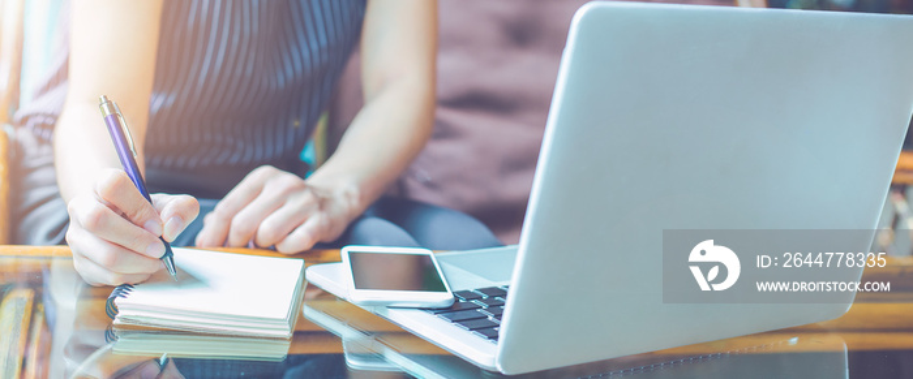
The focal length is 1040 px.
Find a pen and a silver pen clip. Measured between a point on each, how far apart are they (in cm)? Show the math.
Pen: pixel (131, 163), depth ≈ 70.3 cm
Silver pen clip: pixel (115, 111), depth ≈ 70.7 cm
Difference in the image plane ≈ 3.7 cm
Depth difference = 70.7 - 70.3 = 0.4 cm
Total distance = √(difference in the image plane² + depth difference²) = √(3.7² + 0.4²) = 3.7 cm
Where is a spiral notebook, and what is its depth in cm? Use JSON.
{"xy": [217, 296], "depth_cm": 67.6}
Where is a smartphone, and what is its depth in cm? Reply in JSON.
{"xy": [395, 278], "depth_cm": 72.8}
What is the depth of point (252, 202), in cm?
92.5
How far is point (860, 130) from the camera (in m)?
0.63
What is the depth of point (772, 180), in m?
0.60
